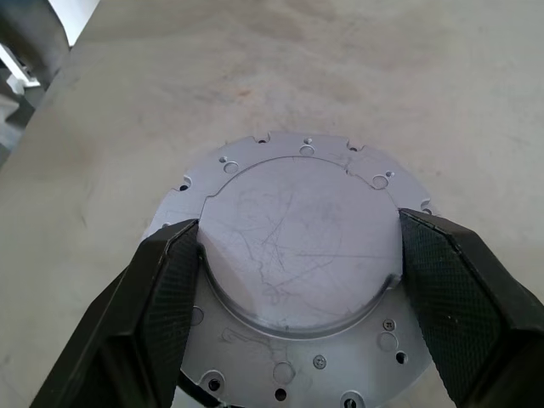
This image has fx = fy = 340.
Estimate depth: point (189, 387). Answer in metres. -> 0.08 m
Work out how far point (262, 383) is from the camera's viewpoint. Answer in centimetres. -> 8 cm
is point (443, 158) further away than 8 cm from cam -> Yep
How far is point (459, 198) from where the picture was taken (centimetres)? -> 14 cm
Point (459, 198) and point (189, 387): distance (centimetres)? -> 13 cm
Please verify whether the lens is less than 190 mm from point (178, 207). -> Yep
